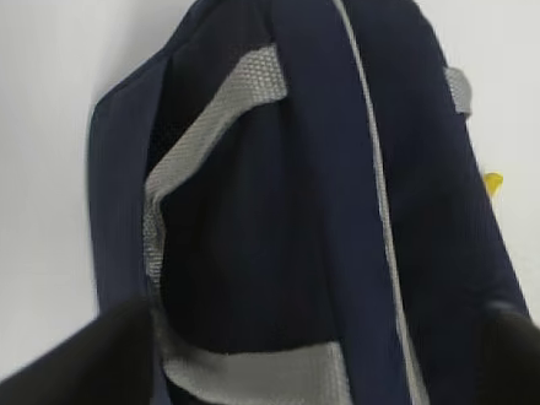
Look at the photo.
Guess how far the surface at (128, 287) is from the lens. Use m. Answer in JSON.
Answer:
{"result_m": 0.283}
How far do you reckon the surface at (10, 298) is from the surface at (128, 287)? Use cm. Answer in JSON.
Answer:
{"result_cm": 11.3}
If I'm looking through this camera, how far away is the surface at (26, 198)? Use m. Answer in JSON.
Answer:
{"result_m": 0.374}
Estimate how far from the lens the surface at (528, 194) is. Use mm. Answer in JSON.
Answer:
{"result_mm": 493}
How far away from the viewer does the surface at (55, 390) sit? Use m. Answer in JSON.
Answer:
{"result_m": 0.082}
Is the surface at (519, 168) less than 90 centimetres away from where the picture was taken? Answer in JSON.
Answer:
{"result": true}
